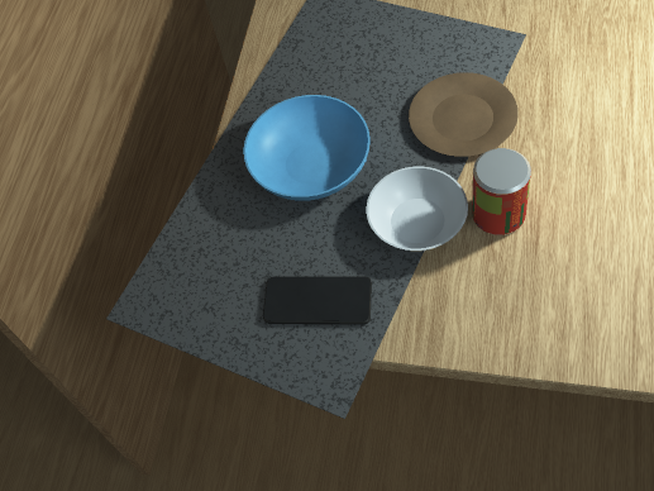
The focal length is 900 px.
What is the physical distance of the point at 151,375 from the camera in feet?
6.136

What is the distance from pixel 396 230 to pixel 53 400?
3.631 ft

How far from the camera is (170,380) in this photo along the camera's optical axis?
1985 millimetres

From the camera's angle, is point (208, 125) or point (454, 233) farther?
point (208, 125)

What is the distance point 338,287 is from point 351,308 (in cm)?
3.6

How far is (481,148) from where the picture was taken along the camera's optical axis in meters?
1.327

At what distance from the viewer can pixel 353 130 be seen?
135.9 cm

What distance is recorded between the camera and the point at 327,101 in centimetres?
137.1

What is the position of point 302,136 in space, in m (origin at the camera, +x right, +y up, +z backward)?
(-0.037, 0.170, -1.389)

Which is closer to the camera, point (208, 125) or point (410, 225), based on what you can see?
point (410, 225)

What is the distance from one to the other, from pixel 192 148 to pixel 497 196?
38.68 inches

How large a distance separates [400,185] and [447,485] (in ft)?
2.589

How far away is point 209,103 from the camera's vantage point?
6.830ft

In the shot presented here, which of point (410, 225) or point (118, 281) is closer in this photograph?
point (410, 225)

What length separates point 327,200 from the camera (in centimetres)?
132.9

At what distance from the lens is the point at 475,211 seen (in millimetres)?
1254

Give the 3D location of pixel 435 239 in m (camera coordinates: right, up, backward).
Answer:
(0.151, 0.008, -1.262)

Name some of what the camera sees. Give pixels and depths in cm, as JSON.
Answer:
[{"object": "bowl", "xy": [416, 208], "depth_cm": 129.8}, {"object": "phone", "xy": [318, 300], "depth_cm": 123.5}, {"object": "plate", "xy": [463, 114], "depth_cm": 137.5}, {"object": "can", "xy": [500, 191], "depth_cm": 117.5}]
